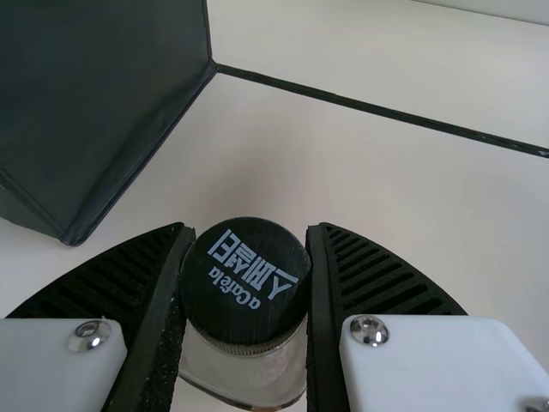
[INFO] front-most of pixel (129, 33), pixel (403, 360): pixel (403, 360)
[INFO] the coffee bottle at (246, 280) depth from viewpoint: 9.6 centimetres
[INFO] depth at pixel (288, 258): 10.1 centimetres
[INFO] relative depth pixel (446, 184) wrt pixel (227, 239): 24.0 centimetres
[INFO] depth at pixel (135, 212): 32.0 centimetres
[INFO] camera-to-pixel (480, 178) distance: 34.8 centimetres
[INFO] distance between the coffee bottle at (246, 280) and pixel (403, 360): 4.8 centimetres
